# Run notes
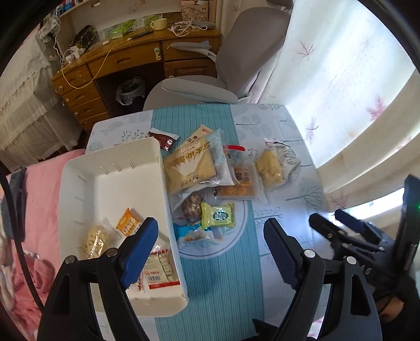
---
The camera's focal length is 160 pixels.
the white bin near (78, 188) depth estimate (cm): 31
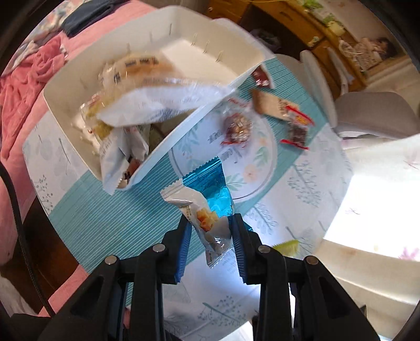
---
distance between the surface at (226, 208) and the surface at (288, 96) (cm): 33
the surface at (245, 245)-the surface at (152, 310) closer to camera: surface at (152, 310)
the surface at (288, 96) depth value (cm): 31
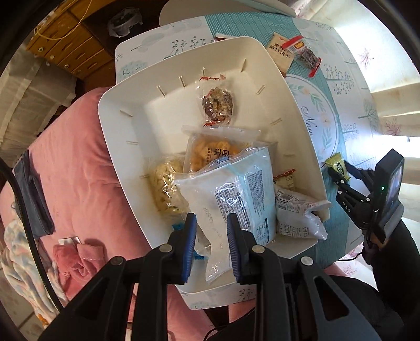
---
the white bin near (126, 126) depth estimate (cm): 24
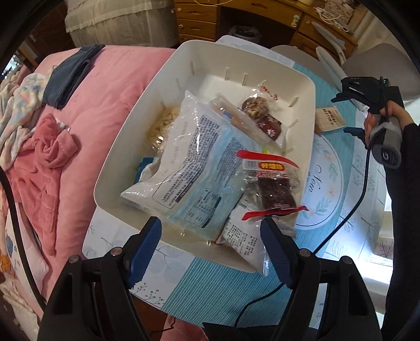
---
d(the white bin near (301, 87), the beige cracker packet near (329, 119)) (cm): 12
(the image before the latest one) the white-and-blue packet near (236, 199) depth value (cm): 16
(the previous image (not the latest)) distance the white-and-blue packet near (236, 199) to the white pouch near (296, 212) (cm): 9
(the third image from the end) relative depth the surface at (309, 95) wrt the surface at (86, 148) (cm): 16
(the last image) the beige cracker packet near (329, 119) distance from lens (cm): 27
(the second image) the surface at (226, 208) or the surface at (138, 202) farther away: surface at (138, 202)
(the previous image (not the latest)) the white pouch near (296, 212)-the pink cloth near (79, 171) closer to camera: white pouch
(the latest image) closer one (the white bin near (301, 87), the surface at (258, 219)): surface at (258, 219)
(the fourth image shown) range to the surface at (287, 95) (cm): 27
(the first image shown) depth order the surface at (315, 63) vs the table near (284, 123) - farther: table near (284, 123)
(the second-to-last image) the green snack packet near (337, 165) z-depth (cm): 25
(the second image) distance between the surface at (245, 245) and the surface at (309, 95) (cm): 44
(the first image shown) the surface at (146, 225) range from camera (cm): 10
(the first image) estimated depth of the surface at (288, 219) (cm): 33
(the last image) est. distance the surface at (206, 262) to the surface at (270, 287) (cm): 13
